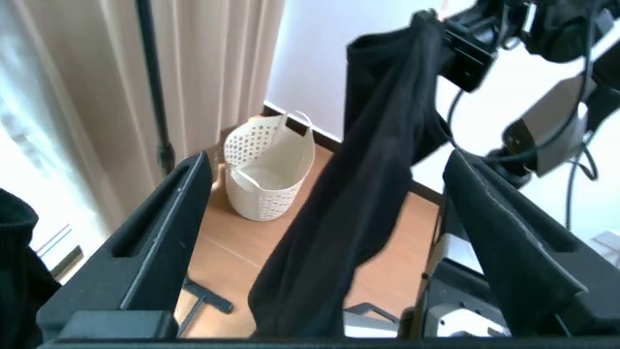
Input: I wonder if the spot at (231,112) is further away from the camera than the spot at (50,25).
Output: Yes
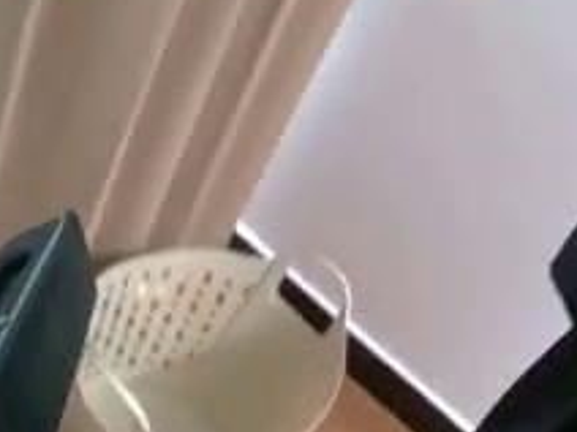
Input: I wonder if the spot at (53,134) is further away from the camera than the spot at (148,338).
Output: No
